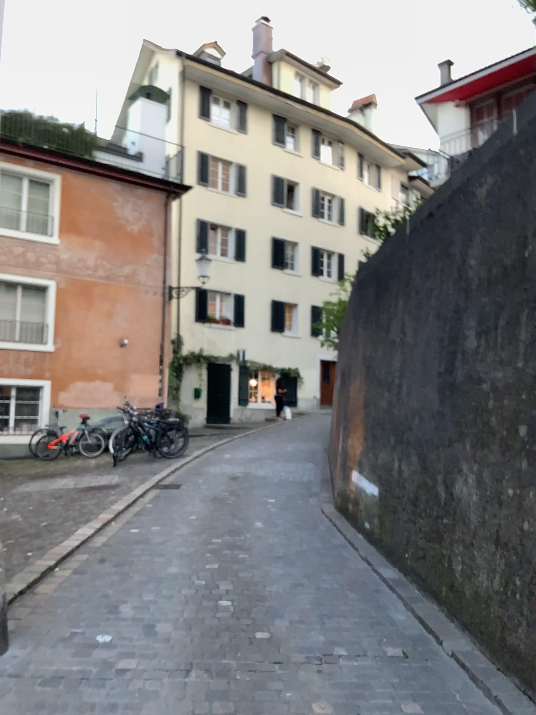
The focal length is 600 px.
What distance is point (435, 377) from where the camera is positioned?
4.25 metres

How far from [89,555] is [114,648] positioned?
5.67 feet

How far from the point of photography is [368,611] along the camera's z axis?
147 inches

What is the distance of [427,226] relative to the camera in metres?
4.78

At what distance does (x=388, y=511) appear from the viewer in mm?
4879

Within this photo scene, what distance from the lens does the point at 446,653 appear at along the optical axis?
3.18 meters

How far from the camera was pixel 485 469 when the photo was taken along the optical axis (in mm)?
3400

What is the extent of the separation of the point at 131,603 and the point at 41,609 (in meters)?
0.52

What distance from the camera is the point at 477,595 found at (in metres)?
3.25

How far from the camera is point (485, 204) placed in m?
3.74

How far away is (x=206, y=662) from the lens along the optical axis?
298 cm

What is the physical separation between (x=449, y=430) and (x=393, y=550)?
125cm

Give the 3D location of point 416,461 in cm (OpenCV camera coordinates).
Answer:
(110, 82, 444)

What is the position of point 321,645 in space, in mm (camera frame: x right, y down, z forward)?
(292, 1590, 3236)

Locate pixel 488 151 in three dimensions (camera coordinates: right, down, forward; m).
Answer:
(1.39, -1.25, 3.77)

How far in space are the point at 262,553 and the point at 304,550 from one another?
1.19ft
